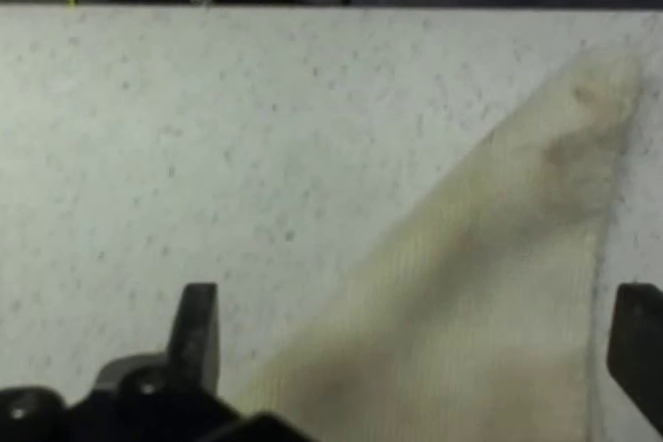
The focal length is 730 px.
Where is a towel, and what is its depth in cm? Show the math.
Position in the image: (487, 341)
Edge pixels: (413, 208), (595, 381)
Span in the image = √((595 - 413)² + (381 - 208)²) = 251 px
True span ≈ 7.4 cm
Depth = focal length · true span / span in the image = 730 · 7.4 / 251 = 21.5 cm
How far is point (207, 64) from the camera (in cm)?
22.3
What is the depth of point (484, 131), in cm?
22.3
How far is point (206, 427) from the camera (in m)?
0.098
